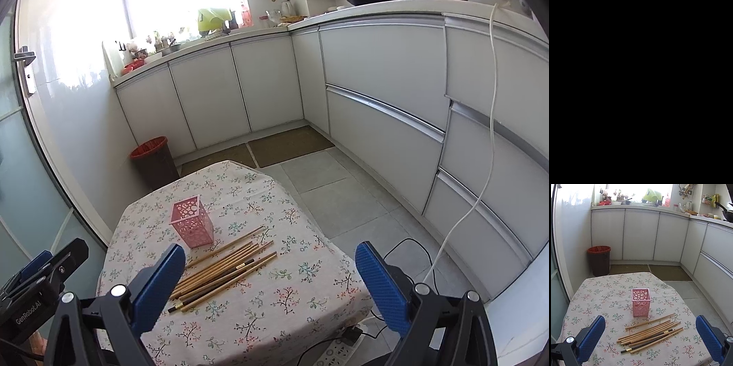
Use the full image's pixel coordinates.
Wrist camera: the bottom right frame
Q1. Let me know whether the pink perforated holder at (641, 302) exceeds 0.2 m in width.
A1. no

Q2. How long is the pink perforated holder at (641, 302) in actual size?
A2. Around 0.122 m, longest side.

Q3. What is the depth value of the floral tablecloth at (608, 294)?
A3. That's 0.560 m.

